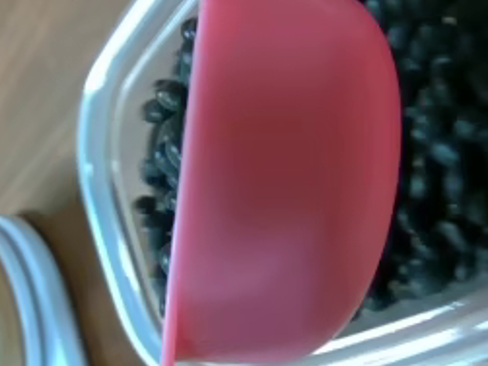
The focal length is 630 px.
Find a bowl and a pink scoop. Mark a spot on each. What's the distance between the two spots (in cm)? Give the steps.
Bowl: at (407, 343), depth ≈ 12.9 cm
Pink scoop: at (290, 152), depth ≈ 8.8 cm
Difference across the image ≈ 4.6 cm
Depth difference = 12.9 − 8.8 = 4.1 cm
Straight-line distance = √(difference across the image² + depth difference²) = √(4.6² + 4.1²) = 6.2 cm
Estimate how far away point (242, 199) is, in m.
0.087
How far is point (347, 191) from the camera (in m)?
0.090
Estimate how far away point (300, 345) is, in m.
0.099
